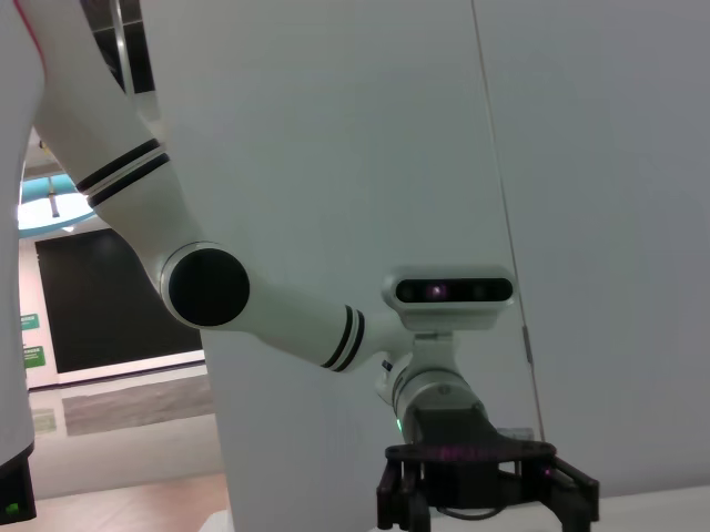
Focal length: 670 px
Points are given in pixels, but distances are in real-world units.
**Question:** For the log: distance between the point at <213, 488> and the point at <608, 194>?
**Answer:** ~2.915 metres

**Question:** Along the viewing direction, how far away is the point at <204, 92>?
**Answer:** ~0.800 metres

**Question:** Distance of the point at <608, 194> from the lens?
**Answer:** ~0.781 metres

